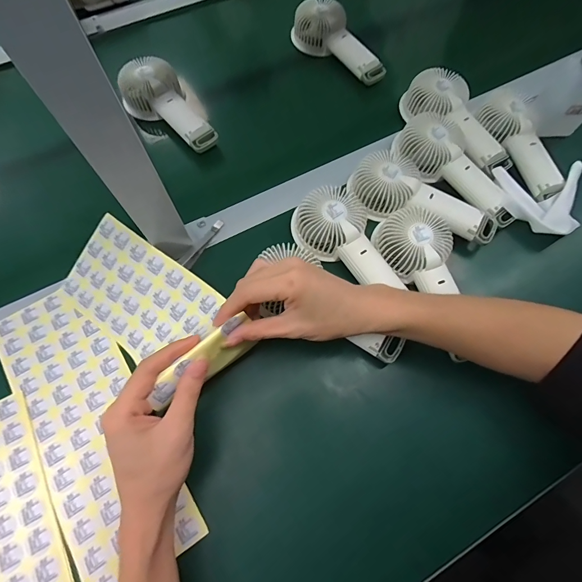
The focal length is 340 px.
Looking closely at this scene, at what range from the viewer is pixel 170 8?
651 mm

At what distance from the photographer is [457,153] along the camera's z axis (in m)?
0.43

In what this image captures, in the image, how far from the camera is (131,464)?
26.0cm

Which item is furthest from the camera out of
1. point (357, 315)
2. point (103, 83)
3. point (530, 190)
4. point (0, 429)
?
point (530, 190)

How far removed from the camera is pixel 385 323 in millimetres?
308

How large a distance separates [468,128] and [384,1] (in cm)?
81.6

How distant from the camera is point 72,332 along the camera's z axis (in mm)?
379

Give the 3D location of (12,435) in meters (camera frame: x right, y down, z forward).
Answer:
(-0.276, 0.143, 0.339)

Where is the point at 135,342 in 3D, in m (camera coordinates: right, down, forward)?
(-0.168, 0.056, 0.370)

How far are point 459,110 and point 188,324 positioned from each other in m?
0.45

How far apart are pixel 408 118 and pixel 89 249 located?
0.46m

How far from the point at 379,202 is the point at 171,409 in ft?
1.07

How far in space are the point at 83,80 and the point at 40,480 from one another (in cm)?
35.0

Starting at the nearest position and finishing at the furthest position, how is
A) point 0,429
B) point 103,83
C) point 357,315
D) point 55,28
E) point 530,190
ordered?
1. point 55,28
2. point 103,83
3. point 357,315
4. point 0,429
5. point 530,190

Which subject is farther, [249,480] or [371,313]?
[249,480]

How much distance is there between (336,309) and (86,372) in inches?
10.86

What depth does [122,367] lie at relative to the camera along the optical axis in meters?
0.37

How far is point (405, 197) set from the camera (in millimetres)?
411

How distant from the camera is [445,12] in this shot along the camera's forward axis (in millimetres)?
926

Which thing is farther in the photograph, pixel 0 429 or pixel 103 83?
pixel 0 429

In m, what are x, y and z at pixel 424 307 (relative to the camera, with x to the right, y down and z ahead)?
(0.124, 0.015, 0.318)

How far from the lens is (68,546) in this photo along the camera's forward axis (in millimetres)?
308

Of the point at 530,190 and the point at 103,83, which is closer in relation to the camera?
the point at 103,83
